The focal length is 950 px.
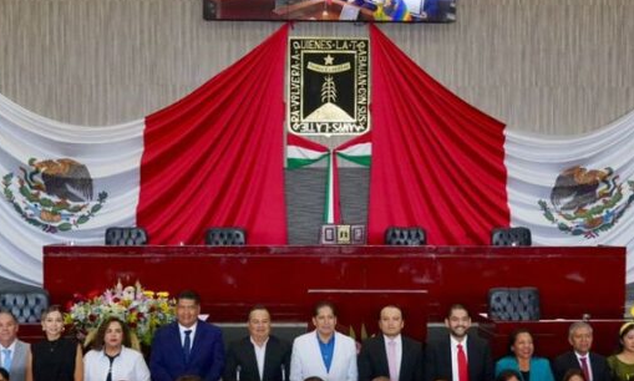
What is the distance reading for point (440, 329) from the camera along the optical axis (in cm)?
826

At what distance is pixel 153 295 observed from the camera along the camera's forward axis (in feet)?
26.7

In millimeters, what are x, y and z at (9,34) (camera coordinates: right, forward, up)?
(-3523, 11117, 1781)

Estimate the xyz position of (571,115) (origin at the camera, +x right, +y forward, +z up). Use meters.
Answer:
(3.02, 11.39, 0.89)

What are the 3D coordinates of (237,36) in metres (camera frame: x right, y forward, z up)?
(-0.93, 11.27, 1.78)

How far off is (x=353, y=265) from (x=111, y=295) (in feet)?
7.85

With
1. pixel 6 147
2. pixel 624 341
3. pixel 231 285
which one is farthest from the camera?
pixel 6 147

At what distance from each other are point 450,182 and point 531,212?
1.03 metres

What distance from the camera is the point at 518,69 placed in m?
11.4

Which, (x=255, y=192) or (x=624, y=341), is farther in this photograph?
(x=255, y=192)

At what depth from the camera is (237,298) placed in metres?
8.80

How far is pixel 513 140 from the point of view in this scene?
11.2 metres

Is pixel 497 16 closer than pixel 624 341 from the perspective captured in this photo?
No

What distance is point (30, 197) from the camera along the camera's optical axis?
10.9 m

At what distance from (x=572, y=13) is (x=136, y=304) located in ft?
21.7

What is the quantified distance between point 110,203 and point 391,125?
337 centimetres

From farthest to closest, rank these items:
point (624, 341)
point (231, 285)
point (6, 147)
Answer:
point (6, 147)
point (231, 285)
point (624, 341)

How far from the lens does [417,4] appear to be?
442 inches

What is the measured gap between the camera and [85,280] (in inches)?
346

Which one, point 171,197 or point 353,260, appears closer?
point 353,260

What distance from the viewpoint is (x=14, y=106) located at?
36.0 feet

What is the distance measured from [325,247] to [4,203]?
4100 millimetres

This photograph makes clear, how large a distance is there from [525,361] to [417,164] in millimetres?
4631
